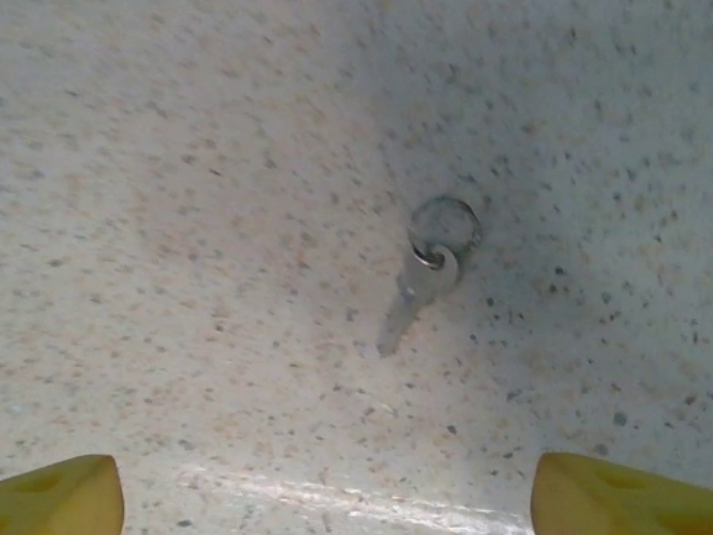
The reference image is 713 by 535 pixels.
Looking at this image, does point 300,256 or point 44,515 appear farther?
point 300,256

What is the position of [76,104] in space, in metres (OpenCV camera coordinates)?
(-0.109, -0.064, 0.215)

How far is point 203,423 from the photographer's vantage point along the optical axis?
0.651 feet

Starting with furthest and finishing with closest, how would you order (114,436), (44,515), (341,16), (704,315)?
(114,436)
(341,16)
(704,315)
(44,515)

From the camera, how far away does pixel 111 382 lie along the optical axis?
209 millimetres

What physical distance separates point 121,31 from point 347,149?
0.336 feet

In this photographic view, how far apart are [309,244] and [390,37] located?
0.071 meters

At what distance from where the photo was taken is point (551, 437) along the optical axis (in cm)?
16.8

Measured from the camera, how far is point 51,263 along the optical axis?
0.218 metres

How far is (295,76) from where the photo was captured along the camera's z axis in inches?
7.51

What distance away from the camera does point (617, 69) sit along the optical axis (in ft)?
0.541

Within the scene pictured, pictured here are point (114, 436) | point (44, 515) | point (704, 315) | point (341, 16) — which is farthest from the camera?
point (114, 436)

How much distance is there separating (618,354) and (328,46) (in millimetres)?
130

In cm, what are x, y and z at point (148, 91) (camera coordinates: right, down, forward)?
(-7.7, -6.5, 20.6)

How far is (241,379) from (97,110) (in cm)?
11.7

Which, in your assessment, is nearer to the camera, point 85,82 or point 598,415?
point 598,415

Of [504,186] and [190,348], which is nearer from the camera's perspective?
[504,186]

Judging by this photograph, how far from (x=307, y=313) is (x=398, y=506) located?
6.7 centimetres

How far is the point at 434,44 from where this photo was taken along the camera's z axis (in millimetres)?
179

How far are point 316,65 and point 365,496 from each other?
0.141 metres

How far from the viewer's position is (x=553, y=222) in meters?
0.169

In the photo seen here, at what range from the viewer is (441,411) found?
176 millimetres

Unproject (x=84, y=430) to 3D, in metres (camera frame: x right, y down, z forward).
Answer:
(-0.105, 0.063, 0.212)
